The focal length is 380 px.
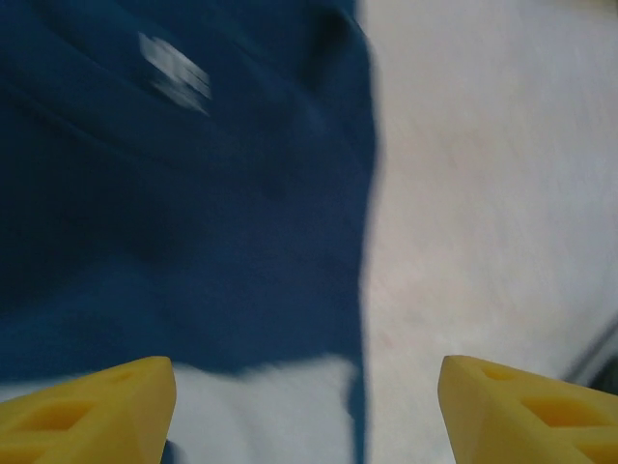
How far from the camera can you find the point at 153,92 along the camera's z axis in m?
0.16

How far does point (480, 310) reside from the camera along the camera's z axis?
0.948 ft

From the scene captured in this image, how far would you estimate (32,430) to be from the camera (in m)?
0.06

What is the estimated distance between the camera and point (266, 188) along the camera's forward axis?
18.9cm

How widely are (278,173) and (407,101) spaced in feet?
0.37

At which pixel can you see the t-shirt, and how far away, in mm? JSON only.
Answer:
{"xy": [174, 213], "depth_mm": 165}

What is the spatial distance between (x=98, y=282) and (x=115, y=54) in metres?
0.09

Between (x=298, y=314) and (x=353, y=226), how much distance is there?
0.194 feet

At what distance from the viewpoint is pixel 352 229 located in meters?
0.22

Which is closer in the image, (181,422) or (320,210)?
(181,422)

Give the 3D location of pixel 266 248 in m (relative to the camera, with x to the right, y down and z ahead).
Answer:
(-0.019, 0.008, 0.188)

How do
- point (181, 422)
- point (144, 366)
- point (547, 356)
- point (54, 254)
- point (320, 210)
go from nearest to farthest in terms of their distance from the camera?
point (144, 366) → point (54, 254) → point (181, 422) → point (320, 210) → point (547, 356)

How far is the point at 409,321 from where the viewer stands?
24.8cm

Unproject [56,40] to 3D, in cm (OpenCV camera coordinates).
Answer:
(-9.2, -7.2, 14.0)

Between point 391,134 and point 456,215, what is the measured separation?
81mm

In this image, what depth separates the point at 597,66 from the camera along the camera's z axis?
39.9 centimetres

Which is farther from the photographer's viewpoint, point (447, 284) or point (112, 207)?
point (447, 284)

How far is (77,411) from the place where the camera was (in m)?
0.07
